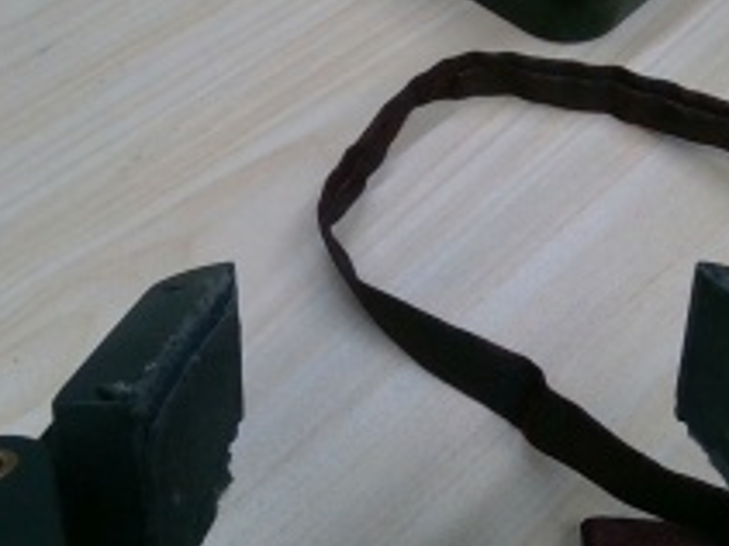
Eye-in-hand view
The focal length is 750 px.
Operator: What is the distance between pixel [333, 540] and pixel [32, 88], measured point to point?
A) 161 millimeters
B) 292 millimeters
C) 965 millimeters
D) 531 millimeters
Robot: A
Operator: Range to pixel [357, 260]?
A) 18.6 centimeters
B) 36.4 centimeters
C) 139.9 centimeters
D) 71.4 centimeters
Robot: A
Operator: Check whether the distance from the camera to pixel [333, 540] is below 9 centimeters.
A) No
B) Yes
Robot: A
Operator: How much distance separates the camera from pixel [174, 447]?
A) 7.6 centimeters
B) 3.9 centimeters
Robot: A
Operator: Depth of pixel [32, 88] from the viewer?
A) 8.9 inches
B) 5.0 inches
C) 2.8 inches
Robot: A
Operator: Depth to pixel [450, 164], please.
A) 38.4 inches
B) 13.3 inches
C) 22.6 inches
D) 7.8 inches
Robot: D
